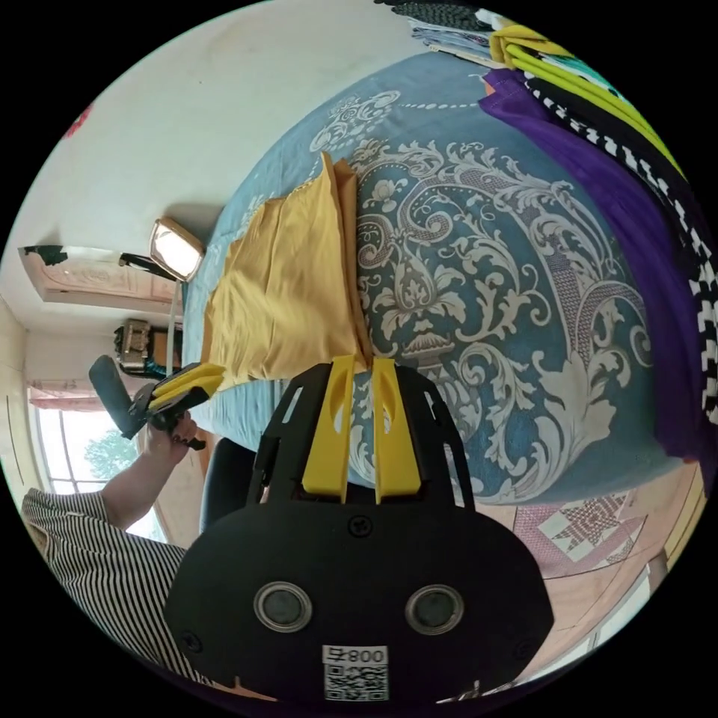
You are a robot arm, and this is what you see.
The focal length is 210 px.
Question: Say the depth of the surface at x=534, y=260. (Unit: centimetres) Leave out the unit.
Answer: 12.5

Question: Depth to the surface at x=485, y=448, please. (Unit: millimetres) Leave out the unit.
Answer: 144

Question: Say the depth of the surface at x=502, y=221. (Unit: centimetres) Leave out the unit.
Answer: 13.9

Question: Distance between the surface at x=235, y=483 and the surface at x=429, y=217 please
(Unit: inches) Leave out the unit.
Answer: 27.1

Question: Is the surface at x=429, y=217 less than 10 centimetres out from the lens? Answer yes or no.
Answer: no

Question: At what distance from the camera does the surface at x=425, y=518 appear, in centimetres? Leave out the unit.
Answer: 4.6

